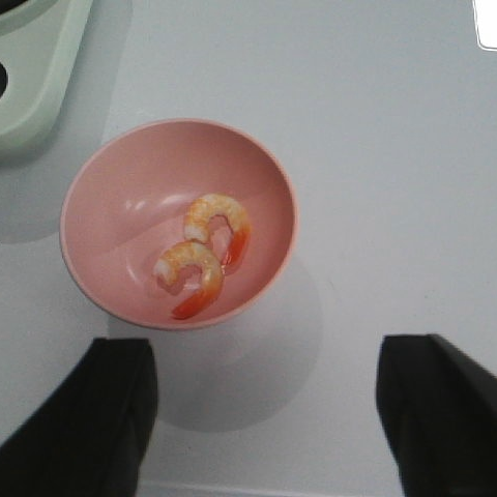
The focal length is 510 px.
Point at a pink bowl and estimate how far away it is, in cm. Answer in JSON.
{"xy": [128, 197], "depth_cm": 33.0}
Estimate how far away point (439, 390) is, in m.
0.093
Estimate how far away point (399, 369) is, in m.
0.099
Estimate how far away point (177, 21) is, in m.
0.435
